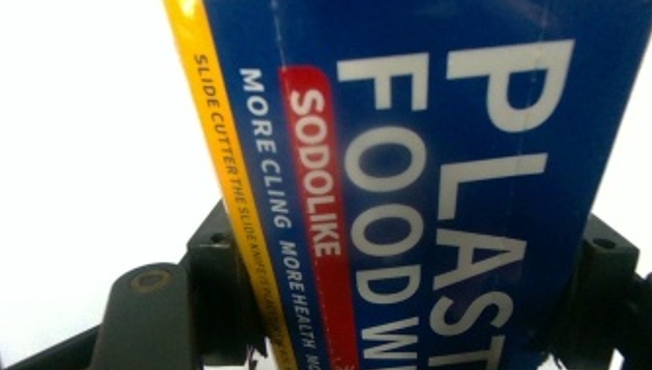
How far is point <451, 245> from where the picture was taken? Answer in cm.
6.7 cm
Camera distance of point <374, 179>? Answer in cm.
6.0 cm
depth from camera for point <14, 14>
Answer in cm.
18.1 cm
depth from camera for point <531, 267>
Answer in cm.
7.0 cm
